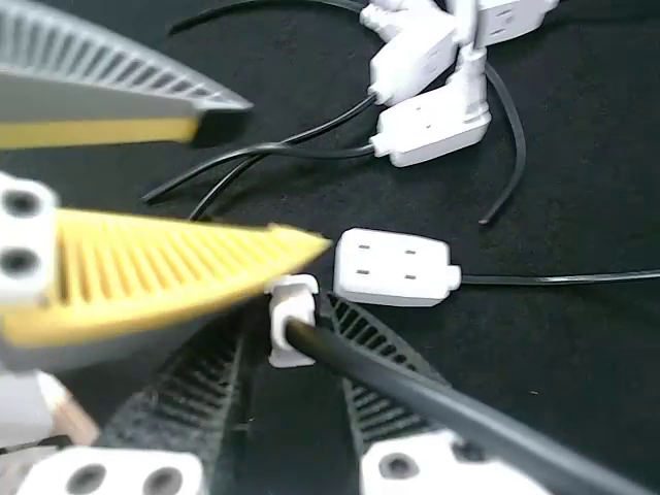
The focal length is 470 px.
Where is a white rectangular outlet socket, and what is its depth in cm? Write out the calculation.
Location: (397, 270)
Opposite edges: (394, 305), (401, 233)
Size in the image = √((401 - 394)² + (305 - 233)²) = 72 px
Physical size ≈ 3.3 cm
Depth = focal length · physical size / size in the image = 470 · 3.3 / 72 = 21.5 cm
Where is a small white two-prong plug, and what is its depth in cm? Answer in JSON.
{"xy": [285, 307], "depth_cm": 11.6}
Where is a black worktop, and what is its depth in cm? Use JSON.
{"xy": [578, 361], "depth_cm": 20.9}
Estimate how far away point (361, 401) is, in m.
0.09
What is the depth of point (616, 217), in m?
0.23
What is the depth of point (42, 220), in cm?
8.0
